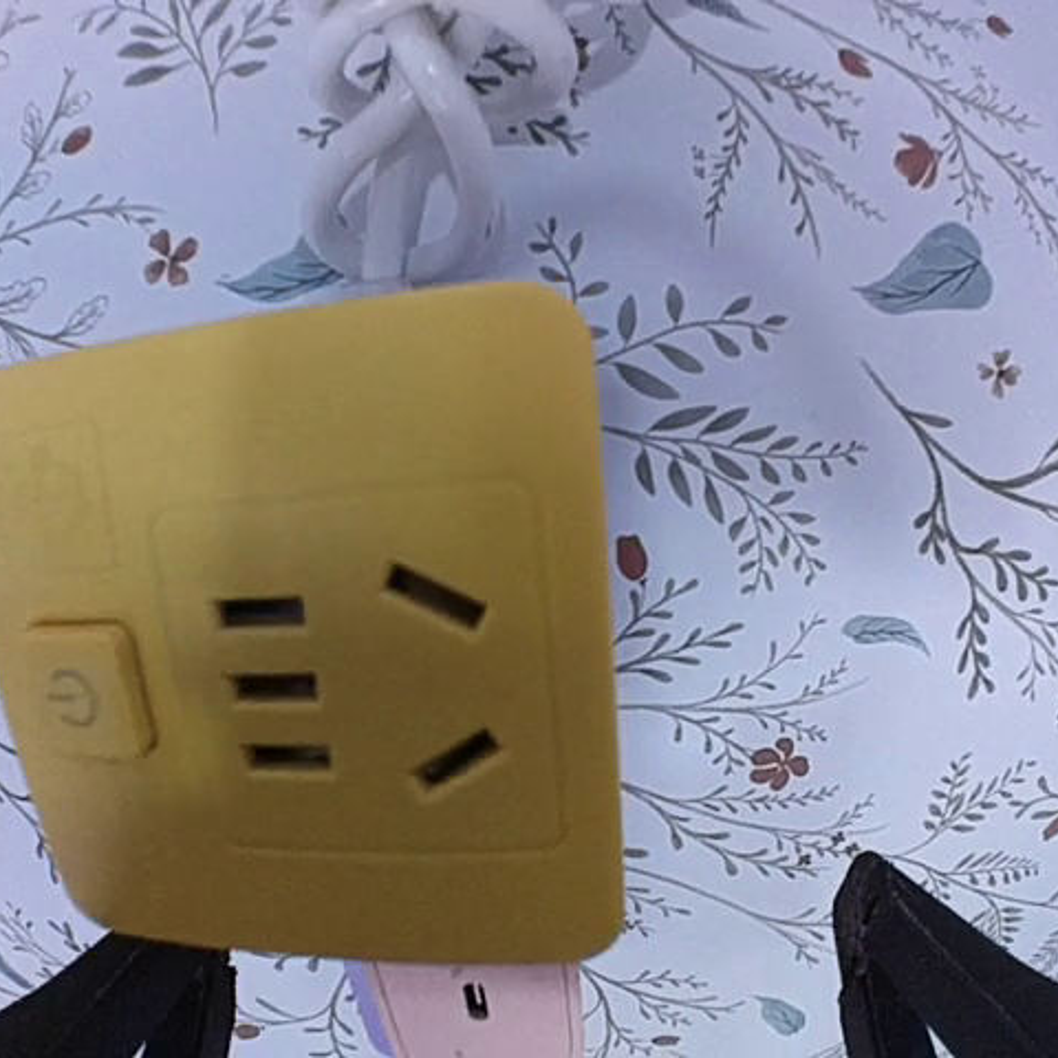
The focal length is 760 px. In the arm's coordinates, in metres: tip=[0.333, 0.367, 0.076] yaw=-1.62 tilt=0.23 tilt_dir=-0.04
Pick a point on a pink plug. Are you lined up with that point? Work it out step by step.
Pink plug: at (444, 1012)
Going straight down, the gripper lands at: (532, 913)
Offset right in the image ≈ -0.012 m
Offset up in the image ≈ -0.010 m
Image right, in the arm's axes = (cos(yaw), sin(yaw)) = (cos(-1.62), sin(-1.62)) = (-0.049, -0.999)
Image up, in the arm's axes = (-sin(yaw), cos(yaw)) = (0.999, -0.049)
Move = offset right × image right + offset up × image up = -0.012 × (-0.049, -0.999) + (-0.010) × (0.999, -0.049) = (-0.009, 0.012) m
New position = tip + move = (0.333, 0.367) + (-0.009, 0.012) = (0.324, 0.379) m
Distance to move = √((-0.009)² + 0.012²) = 0.015 m
Lined up (within 0.02 m)? 0.015 < 0.02, so yes
